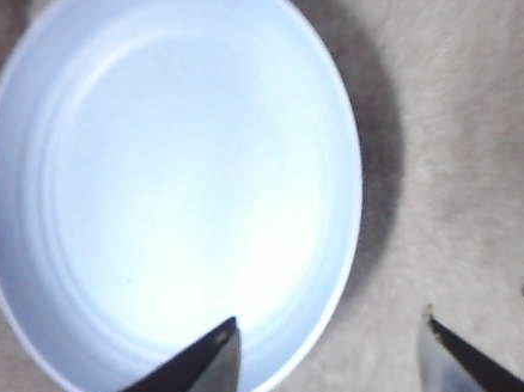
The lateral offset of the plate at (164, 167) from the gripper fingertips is 82 mm to the left.
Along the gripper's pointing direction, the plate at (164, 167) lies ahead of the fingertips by 153 mm.
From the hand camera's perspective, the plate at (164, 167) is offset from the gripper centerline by 3 mm up.
